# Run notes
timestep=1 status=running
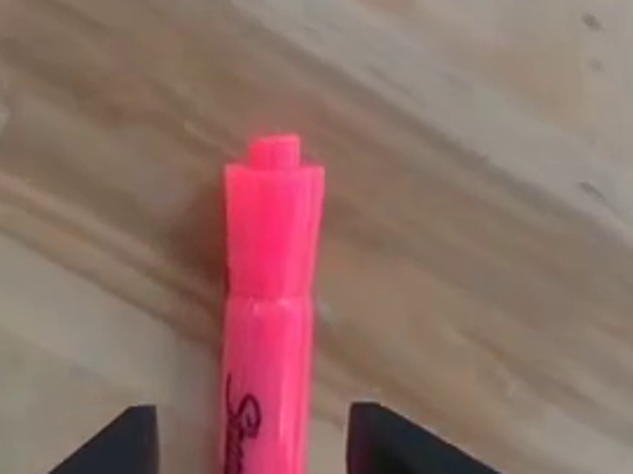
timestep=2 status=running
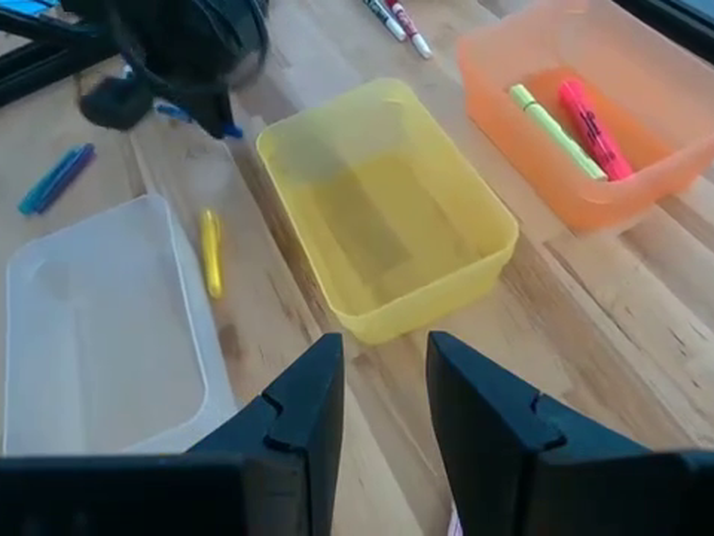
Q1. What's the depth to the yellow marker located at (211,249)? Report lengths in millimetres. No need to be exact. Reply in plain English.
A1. The distance from the camera to the yellow marker located at (211,249) is 400 millimetres.

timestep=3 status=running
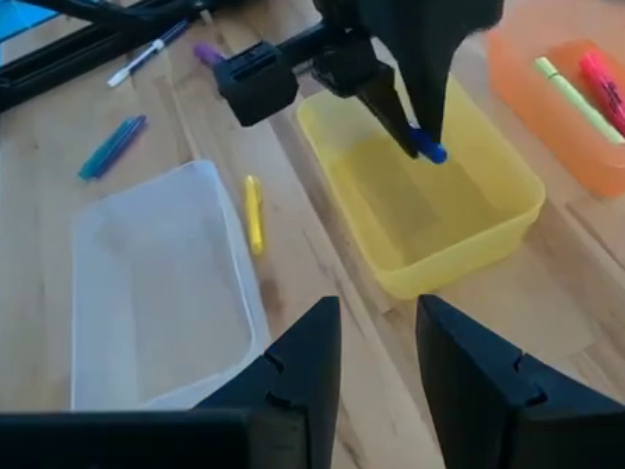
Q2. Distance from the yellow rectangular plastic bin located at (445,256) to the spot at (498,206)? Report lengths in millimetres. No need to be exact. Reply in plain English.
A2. The spot at (498,206) and the yellow rectangular plastic bin located at (445,256) are 103 millimetres apart.

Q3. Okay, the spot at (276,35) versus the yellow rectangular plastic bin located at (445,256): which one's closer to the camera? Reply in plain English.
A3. The spot at (276,35) and the yellow rectangular plastic bin located at (445,256) differ in depth, and the closer of them is the yellow rectangular plastic bin located at (445,256).

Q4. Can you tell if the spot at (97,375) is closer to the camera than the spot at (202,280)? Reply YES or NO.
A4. YES

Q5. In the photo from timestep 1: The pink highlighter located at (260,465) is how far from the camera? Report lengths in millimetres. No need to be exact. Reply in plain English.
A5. Relative to the camera, the pink highlighter located at (260,465) sits at a depth of 145 millimetres.

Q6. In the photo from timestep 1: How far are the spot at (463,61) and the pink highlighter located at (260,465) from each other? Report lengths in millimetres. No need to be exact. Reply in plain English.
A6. The spot at (463,61) and the pink highlighter located at (260,465) are 88 millimetres apart.

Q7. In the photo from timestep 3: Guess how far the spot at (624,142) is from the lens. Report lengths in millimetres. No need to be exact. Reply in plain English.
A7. The spot at (624,142) has a depth from the camera of 339 millimetres.

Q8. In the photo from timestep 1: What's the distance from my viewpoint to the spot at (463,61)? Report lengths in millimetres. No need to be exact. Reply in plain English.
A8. From where the picture was taken, the spot at (463,61) is about 158 millimetres away.

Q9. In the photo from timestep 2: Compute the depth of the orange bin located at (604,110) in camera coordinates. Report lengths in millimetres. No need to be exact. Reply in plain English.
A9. The distance between the camera and the orange bin located at (604,110) comes out to 419 millimetres.

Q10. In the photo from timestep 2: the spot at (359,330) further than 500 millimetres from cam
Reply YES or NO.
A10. NO

